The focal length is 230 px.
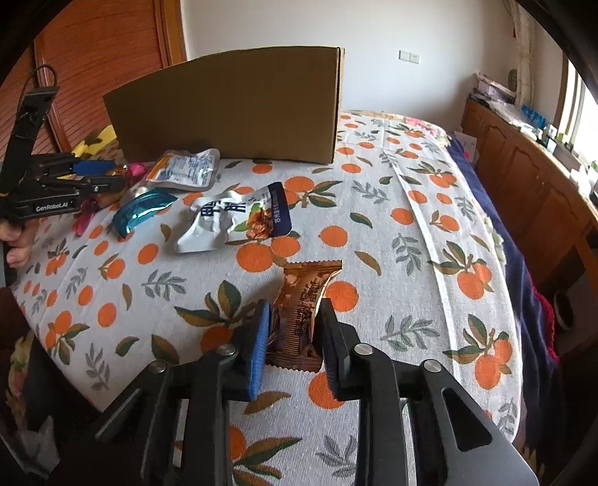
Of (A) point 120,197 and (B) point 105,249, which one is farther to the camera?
(A) point 120,197

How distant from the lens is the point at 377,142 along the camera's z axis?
0.272 metres

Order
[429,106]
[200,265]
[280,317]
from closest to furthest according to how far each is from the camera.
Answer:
[280,317] → [200,265] → [429,106]

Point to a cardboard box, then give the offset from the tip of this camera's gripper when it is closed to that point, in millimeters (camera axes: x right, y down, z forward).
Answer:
(232, 108), offset (-61, -174, 63)

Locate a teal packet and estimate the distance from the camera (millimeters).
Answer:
(140, 214), 175 millimeters

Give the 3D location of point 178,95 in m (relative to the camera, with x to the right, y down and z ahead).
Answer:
(-0.120, -0.161, 0.181)

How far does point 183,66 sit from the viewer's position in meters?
0.154

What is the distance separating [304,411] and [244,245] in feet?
0.379

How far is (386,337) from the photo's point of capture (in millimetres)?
116

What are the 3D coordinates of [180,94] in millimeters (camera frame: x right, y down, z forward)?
(-118, -161, 181)

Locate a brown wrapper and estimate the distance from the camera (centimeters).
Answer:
(299, 318), 10.6 centimeters

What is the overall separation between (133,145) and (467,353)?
0.416m

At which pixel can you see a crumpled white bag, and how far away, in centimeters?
(239,220), 15.6 centimeters

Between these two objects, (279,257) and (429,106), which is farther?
(429,106)

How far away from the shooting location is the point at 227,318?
0.415 ft

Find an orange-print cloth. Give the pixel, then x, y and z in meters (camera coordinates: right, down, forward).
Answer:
(373, 209), at (0.068, -0.032, 0.183)

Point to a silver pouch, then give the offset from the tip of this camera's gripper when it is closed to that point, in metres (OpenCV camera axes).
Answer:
[184, 170], offset (-0.113, -0.116, 0.081)

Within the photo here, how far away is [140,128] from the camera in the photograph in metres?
0.218

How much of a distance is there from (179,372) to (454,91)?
7.603 feet

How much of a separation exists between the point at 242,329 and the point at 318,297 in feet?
0.133

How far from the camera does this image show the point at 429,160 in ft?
0.804

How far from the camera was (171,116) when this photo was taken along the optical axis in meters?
0.204

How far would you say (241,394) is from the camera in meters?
0.062
